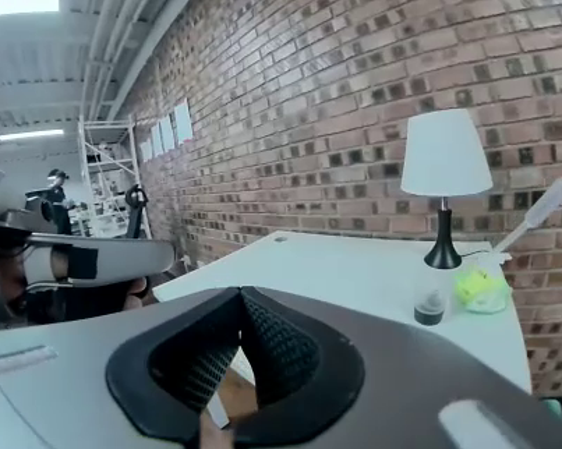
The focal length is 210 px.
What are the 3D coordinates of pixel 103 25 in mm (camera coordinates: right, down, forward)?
(-1453, -1652, 877)

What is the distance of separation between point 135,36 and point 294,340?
9.166 ft

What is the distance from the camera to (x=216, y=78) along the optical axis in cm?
95.2

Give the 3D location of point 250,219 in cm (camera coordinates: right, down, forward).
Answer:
(-16.0, -2.4, 110.8)

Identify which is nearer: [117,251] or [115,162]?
[117,251]

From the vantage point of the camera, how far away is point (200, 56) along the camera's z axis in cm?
97.6

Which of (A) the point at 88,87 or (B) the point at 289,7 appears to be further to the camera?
(A) the point at 88,87

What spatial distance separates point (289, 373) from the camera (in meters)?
0.080

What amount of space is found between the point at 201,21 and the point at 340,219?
1.421 m

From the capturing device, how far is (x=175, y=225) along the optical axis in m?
1.740

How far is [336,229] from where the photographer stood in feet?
2.709

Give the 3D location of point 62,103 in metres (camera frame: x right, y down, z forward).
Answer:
(-3.420, -1.783, 1.849)

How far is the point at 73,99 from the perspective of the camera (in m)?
1.948

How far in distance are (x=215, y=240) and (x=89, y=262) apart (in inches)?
51.81

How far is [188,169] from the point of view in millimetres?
1356

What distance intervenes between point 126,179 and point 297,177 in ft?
8.688

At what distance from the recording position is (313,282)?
539 millimetres

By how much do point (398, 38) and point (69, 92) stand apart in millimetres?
4207

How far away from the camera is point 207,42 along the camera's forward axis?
2.977 ft

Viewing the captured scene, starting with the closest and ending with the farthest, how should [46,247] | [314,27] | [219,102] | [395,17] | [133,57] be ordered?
[46,247] → [395,17] → [314,27] → [219,102] → [133,57]

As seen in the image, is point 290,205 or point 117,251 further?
point 290,205

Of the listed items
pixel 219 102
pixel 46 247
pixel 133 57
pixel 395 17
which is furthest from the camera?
pixel 133 57

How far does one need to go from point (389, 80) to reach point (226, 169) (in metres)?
0.878
